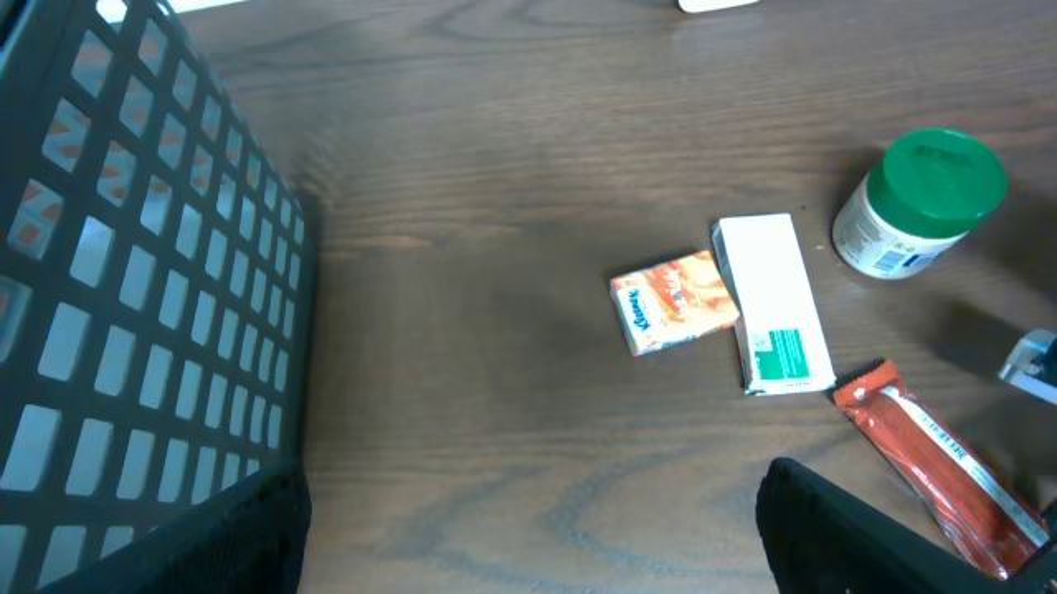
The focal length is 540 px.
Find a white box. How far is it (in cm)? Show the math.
Position in the image: (786, 365)
Opposite edges: (752, 217), (792, 391)
Size in pixels = √((792 − 752)² + (391 − 217)²) = 179 px
Physical size ≈ 12.3 cm
Depth = focal length × physical size / size in pixels = 540 × 12.3 / 179 = 37.1 cm
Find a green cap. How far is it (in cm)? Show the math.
Position in the image: (937, 183)
Opposite edges: (894, 225), (978, 141)
Size in pixels = √((978 − 894)² + (225 − 141)²) = 119 px
Physical size ≈ 6.9 cm
Depth = focal length × physical size / size in pixels = 540 × 6.9 / 119 = 31.3 cm
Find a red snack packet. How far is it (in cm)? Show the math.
Position in the image: (993, 527)
Opposite edges: (916, 491), (963, 445)
Size in pixels = √((963 − 916)² + (491 − 445)²) = 66 px
Physical size ≈ 3.9 cm
Depth = focal length × physical size / size in pixels = 540 × 3.9 / 66 = 31.9 cm
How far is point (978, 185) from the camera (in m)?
0.308
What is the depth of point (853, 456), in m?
0.335
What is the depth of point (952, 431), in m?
0.333
